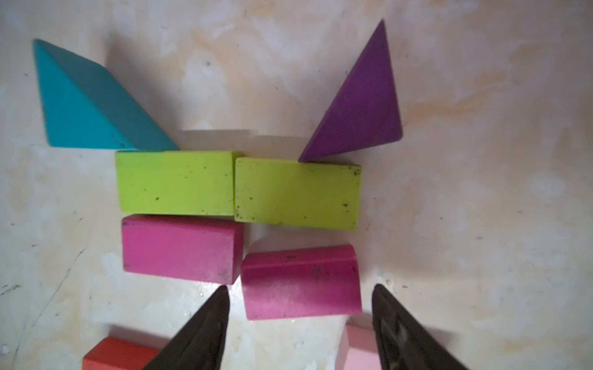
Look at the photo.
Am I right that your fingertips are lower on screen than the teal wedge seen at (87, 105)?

Yes.

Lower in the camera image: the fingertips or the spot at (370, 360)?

The spot at (370, 360) is lower in the camera image.

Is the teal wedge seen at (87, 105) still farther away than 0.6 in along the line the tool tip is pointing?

Yes

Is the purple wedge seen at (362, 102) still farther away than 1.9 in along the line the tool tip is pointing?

No

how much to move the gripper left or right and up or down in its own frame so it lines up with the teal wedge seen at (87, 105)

It's 3.4 in left and 3.0 in up in the gripper's frame.

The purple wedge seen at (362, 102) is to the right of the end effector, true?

Yes

